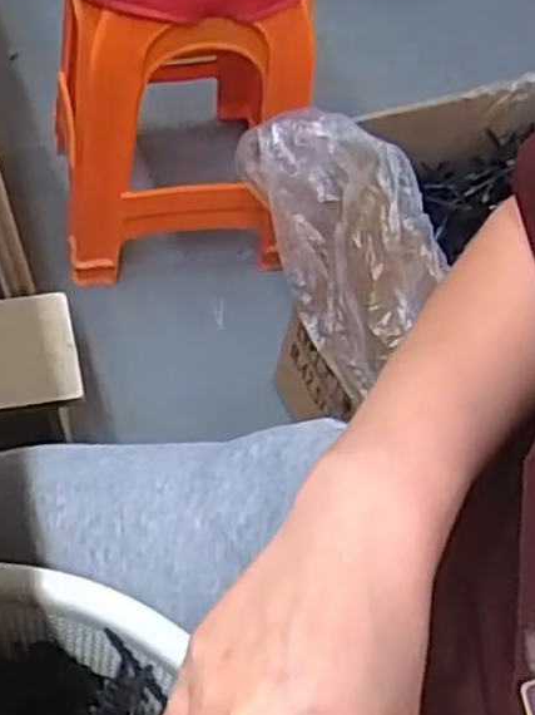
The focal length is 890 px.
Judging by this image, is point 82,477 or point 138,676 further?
point 82,477

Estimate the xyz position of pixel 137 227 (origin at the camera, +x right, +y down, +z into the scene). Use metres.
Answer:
(-0.178, -0.177, 1.201)

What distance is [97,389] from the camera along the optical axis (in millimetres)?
1225

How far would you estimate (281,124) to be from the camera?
832 millimetres

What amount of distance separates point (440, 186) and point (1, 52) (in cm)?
85.5

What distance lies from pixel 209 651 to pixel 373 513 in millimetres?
73

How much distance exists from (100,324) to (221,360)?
0.588ft

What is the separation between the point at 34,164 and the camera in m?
1.44

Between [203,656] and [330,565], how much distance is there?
0.06 meters

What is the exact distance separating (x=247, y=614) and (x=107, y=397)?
95.2cm

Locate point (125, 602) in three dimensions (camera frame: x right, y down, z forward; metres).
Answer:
(-0.078, 0.135, 0.490)

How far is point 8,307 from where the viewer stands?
1008 mm

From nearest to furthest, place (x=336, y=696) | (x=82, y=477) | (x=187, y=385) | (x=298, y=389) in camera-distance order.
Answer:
(x=336, y=696) → (x=82, y=477) → (x=298, y=389) → (x=187, y=385)

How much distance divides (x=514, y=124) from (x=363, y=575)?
781 mm

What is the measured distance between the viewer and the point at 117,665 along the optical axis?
49.5 centimetres

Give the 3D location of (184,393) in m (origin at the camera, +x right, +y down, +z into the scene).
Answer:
(-0.118, 0.050, 1.258)

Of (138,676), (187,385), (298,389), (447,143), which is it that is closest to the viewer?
(138,676)

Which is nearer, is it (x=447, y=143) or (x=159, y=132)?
(x=447, y=143)

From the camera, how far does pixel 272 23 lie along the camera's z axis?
3.324 ft

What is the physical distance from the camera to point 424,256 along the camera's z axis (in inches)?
30.28

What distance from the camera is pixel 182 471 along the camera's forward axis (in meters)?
0.52

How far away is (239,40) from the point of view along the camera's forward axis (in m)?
1.02

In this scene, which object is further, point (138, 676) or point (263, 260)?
point (263, 260)
